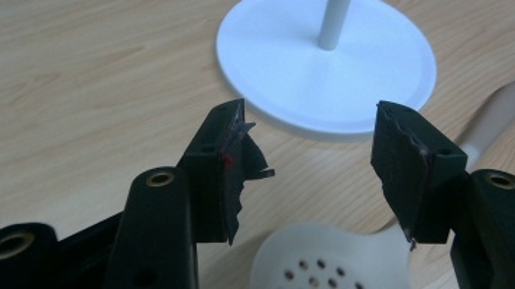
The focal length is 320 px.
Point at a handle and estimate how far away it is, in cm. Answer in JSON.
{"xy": [498, 111], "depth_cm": 27.0}
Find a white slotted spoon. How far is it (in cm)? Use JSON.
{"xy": [313, 256], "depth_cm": 18.2}
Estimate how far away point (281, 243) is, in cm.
17.9
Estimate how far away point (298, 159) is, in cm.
23.9
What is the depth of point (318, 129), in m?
0.242
